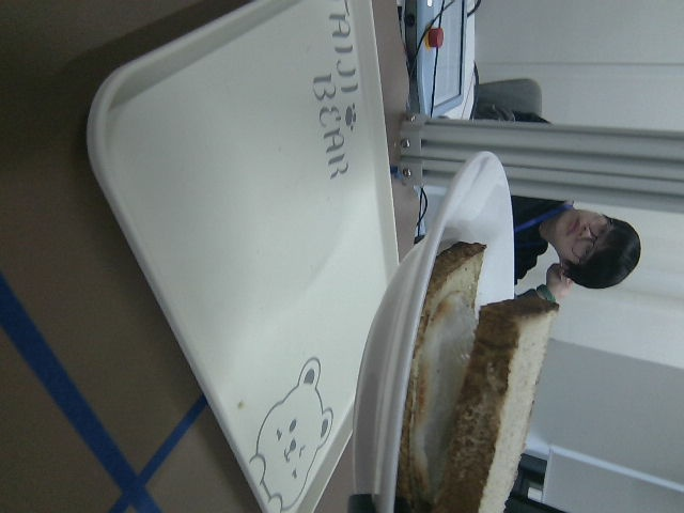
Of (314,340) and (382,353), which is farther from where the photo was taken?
(314,340)

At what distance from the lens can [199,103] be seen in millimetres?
255

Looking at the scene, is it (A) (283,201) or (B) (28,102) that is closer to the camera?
(B) (28,102)

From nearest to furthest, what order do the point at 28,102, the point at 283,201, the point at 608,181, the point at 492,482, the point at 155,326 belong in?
the point at 492,482 < the point at 28,102 < the point at 155,326 < the point at 283,201 < the point at 608,181

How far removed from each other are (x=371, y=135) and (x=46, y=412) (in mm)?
324

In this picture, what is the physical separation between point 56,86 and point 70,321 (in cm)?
9.6

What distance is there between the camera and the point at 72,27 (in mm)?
190

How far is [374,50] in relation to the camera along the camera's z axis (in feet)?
1.35

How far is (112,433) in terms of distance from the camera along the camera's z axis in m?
0.24

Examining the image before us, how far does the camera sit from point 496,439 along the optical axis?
0.15 m

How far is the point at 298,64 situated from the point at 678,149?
0.32 metres

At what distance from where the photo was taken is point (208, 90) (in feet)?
0.85

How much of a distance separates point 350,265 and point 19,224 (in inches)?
11.40

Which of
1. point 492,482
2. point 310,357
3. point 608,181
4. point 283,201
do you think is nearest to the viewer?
point 492,482

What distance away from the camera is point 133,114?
0.22m

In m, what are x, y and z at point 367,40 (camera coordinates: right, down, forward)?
(0.020, -0.177, 0.401)

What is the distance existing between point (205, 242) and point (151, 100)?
0.08 m

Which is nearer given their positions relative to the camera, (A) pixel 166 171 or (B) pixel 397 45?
(A) pixel 166 171

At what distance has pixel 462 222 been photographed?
0.723 feet

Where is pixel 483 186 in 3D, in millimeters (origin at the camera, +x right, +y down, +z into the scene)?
(62, -32, 218)

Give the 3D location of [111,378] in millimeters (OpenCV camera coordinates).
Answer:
(-110, 57, 237)

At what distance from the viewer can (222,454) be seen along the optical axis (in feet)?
1.07

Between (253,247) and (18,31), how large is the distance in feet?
0.56
